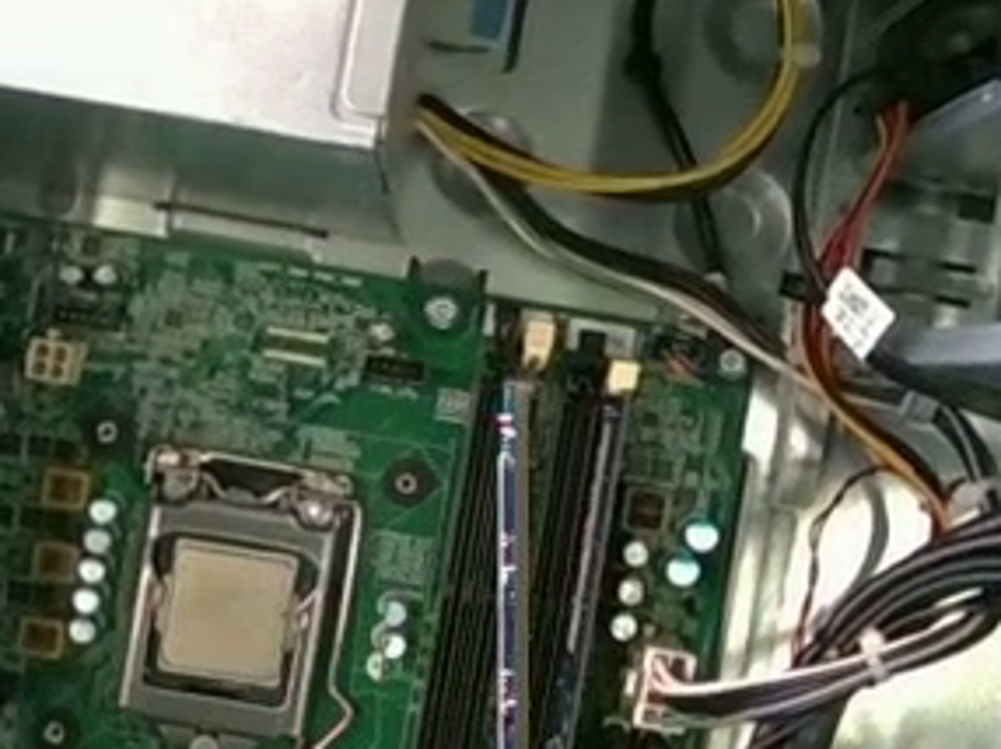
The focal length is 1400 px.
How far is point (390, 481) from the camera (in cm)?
34.1
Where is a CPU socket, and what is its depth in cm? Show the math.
Pixel: (250, 540)
Edges: (220, 734), (258, 464)
Apparent size = √((258 - 220)² + (734 - 464)²) = 273 px
Actual size ≈ 6.6 cm
Distance from the camera = focal length · actual size / apparent size = 1400 · 6.6 / 273 = 33.8 cm
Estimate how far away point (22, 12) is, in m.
0.20
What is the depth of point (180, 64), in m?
0.20
